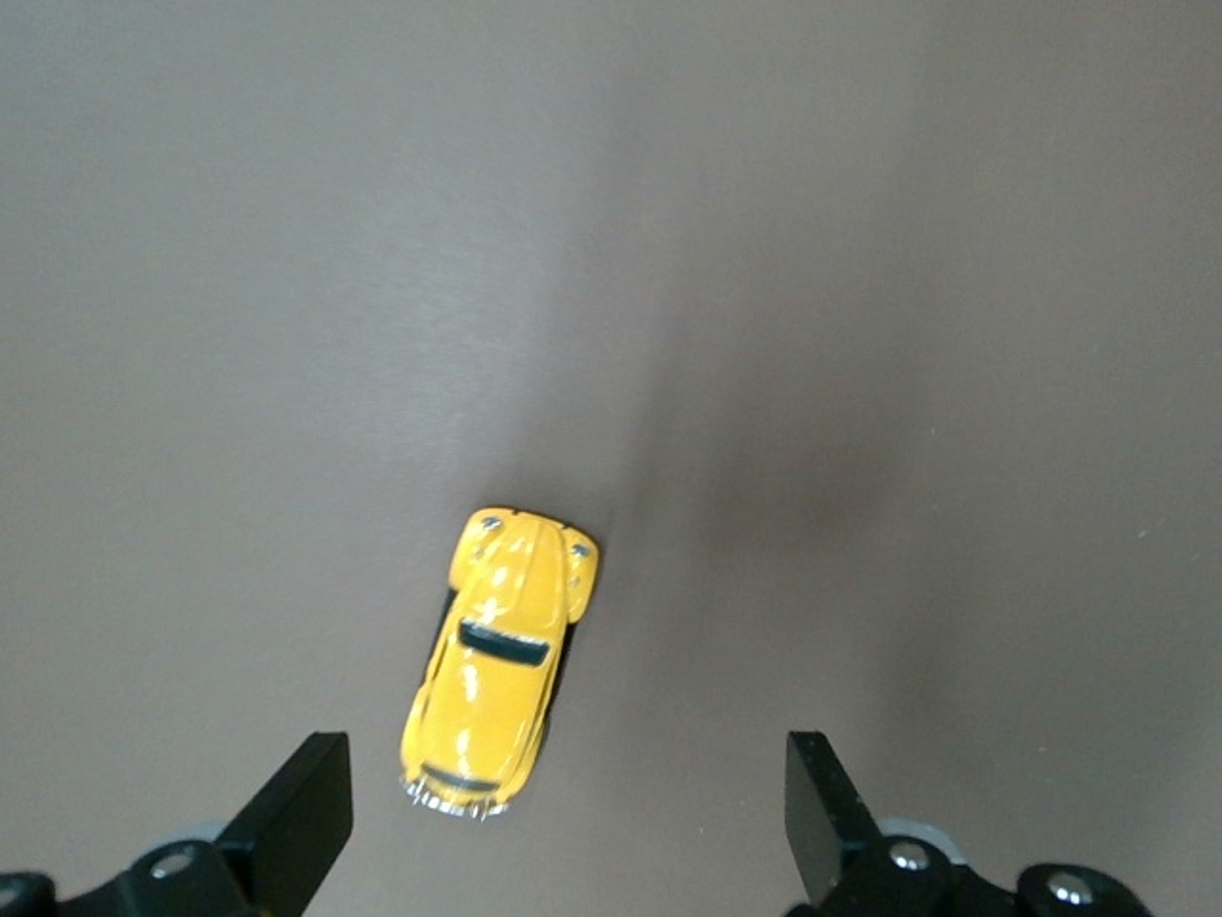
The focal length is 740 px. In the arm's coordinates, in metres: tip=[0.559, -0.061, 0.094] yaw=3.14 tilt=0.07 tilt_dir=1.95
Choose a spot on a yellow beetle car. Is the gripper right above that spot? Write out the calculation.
Yellow beetle car: at (524, 568)
Spot straight below the gripper: (578, 620)
Offset right in the image ≈ -0.017 m
Offset up in the image ≈ 0.020 m
Image right, in the arm's axes = (cos(yaw), sin(yaw)) = (cos(3.14), sin(3.14)) = (-1.000, 0.002)
Image up, in the arm's axes = (-sin(yaw), cos(yaw)) = (-0.002, -1.000)
Move = offset right * image right + offset up * image up = -0.017 * (-1.000, 0.002) + 0.020 * (-0.002, -1.000) = (0.017, -0.020) m
Target = tip + move = (0.559, -0.061) + (0.017, -0.020) = (0.576, -0.081) m
Length of the move = sqrt(0.017^2 + (-0.020)^2) = 0.026 m
Lined up (within 0.02 m)? 0.026 >= 0.02, so no
